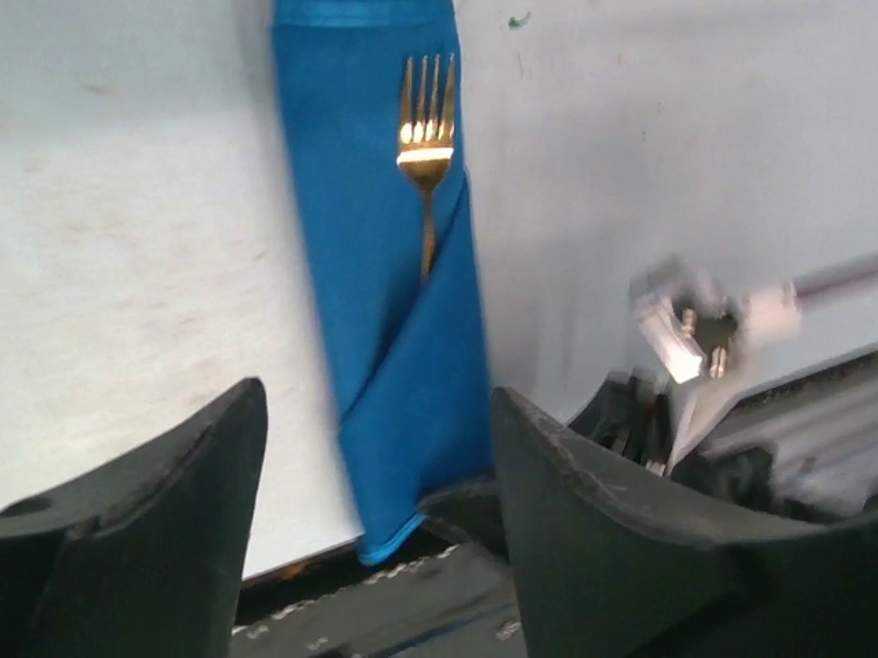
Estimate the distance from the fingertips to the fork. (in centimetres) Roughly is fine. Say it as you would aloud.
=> fifteen centimetres
